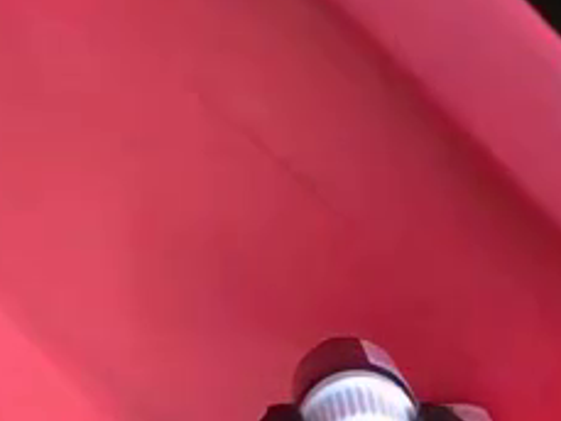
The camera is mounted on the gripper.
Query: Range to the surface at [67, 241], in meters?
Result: about 0.154 m
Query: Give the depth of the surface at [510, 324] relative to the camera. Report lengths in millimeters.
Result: about 149 mm
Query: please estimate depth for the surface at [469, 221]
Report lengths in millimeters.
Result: about 149 mm
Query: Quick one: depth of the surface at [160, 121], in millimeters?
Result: about 150 mm
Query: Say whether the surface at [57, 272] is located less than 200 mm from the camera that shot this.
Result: yes
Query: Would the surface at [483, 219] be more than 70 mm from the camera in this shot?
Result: yes
